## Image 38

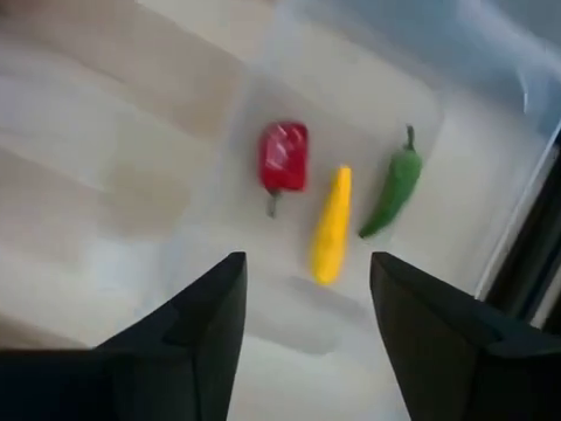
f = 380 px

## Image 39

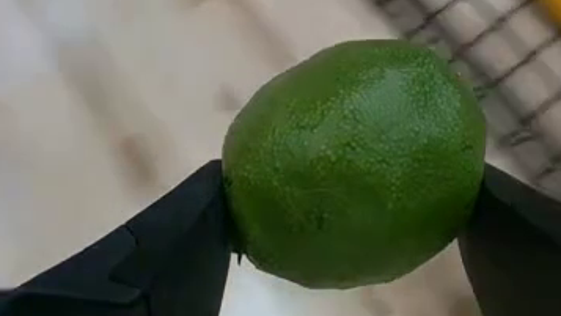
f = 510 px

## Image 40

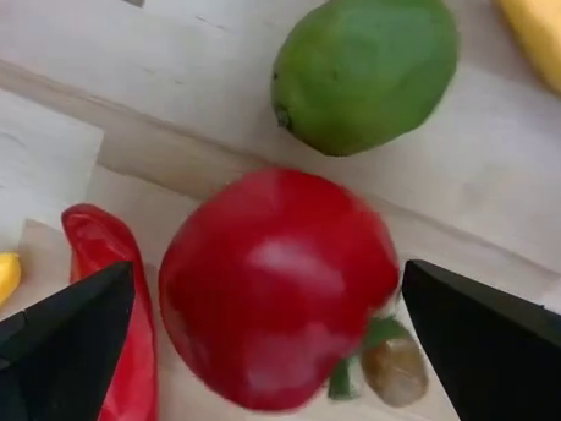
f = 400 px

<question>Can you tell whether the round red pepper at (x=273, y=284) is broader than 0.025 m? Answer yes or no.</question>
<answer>Yes</answer>
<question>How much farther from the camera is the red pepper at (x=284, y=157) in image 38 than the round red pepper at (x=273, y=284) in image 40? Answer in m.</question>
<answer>0.096 m</answer>
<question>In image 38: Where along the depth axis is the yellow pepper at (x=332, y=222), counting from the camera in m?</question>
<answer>0.201 m</answer>
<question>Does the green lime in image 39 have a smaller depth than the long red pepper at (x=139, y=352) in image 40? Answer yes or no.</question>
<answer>Yes</answer>
